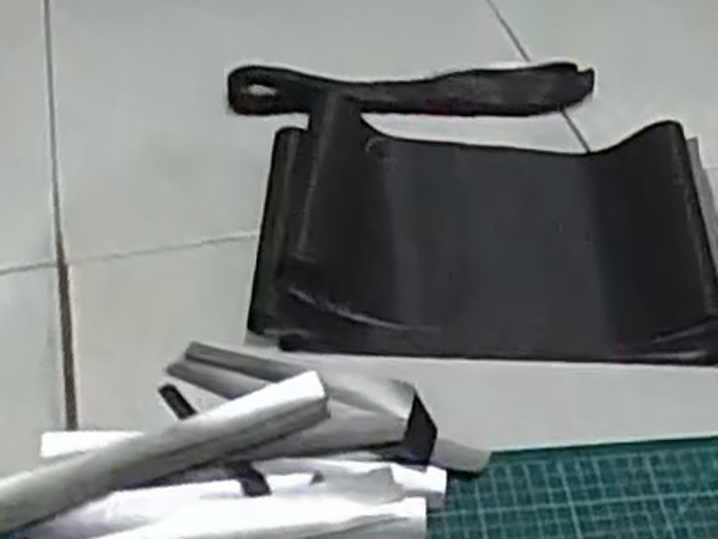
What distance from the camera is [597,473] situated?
2.008 feet

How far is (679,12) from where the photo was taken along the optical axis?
1130mm

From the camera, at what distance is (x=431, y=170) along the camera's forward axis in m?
0.85

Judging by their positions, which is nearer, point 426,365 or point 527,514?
point 527,514

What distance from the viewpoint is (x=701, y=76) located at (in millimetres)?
1087

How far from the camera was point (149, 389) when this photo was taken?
2.209ft

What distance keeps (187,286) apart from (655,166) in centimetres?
36.0

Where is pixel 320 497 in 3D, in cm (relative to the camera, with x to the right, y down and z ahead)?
(-2.0, 11.9, 58.4)

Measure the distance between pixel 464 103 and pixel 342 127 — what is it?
10.6 cm

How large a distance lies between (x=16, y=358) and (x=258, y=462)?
16.9cm

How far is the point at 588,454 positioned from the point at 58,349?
0.33 meters

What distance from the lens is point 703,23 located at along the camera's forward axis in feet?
3.71

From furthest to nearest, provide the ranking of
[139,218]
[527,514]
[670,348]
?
[139,218]
[670,348]
[527,514]

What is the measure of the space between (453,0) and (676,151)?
0.37 meters

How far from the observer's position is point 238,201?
0.84m

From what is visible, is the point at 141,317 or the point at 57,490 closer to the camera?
the point at 57,490

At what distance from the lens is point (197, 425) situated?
25.26 inches

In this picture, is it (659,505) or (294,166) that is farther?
(294,166)

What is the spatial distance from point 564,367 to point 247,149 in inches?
12.53

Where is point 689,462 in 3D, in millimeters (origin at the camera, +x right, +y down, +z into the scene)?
(188, 110, 614)

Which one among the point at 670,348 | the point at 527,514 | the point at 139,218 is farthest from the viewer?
the point at 139,218

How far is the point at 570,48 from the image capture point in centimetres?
116.2

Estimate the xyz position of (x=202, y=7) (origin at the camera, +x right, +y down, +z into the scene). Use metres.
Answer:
(-0.155, -0.259, 1.081)
